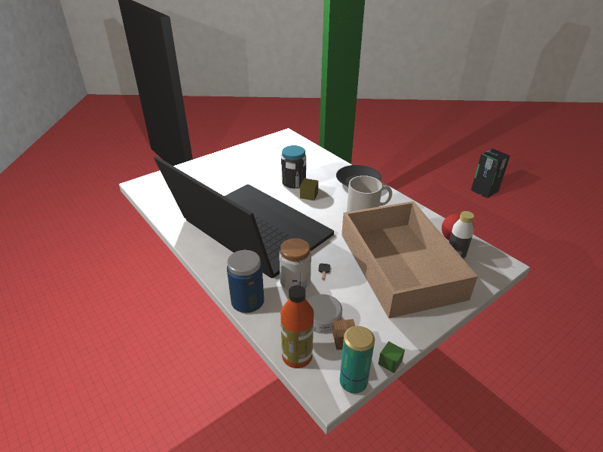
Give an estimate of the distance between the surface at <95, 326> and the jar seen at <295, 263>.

Approximately 1.52 metres.

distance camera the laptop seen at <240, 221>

0.96 metres, roughly.

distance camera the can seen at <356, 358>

It's about 0.76 metres away.

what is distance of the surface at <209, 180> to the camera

That's 1.41 metres.

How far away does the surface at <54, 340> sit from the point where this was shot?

Roughly 2.03 metres from the viewpoint.

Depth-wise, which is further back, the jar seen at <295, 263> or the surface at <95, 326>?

The surface at <95, 326> is farther.

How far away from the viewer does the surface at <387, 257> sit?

The camera is 1.12 metres from the surface at <387, 257>.

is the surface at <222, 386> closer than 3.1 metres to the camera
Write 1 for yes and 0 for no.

1

